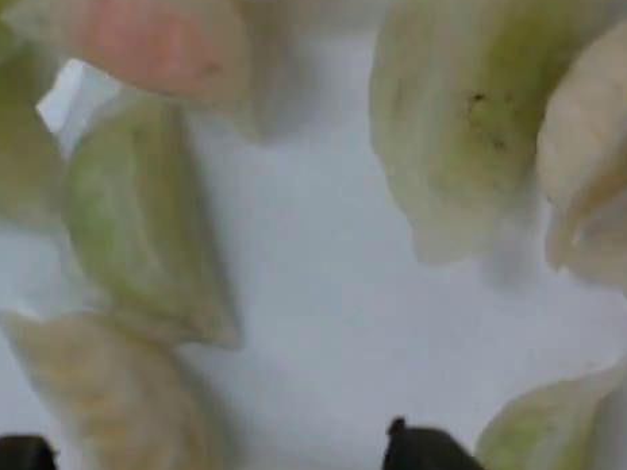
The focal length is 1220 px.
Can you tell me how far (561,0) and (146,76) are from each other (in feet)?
0.242

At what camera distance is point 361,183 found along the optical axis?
9.21 inches

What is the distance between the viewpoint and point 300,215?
23.6 cm

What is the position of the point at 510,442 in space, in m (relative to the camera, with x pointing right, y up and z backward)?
(0.034, -0.037, -0.223)

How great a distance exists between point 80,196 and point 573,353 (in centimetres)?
9.7

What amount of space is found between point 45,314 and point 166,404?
0.033 meters

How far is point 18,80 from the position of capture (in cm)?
23.9

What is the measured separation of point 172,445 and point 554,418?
7.0 centimetres

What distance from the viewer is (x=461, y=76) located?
0.216 meters

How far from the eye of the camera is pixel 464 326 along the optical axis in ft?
0.752

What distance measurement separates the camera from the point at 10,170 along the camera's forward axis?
240 mm

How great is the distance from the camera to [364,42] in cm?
23.4

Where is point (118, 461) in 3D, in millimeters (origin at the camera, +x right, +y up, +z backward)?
(-37, -43, -231)

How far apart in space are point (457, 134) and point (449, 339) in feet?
0.125

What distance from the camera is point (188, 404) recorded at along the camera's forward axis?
23.6 cm

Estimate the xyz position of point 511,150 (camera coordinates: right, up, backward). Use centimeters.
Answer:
(3.4, 1.5, -21.8)

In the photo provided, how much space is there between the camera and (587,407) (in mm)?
223

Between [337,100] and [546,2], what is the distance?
43mm
